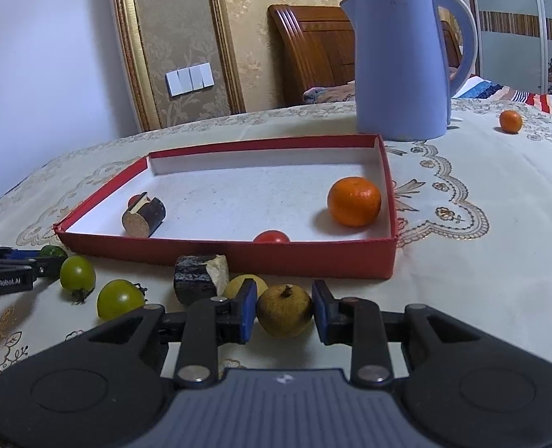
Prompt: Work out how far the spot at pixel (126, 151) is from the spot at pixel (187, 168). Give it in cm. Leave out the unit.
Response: 30.6

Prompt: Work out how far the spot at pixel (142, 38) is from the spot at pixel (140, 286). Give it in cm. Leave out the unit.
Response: 98.3

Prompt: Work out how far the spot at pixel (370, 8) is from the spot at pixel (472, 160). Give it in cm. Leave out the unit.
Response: 24.9

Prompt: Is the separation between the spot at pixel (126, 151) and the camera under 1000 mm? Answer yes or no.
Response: Yes

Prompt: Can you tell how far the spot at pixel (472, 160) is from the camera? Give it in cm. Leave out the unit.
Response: 31.7

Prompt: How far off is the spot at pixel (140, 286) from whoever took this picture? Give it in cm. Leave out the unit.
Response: 22.1

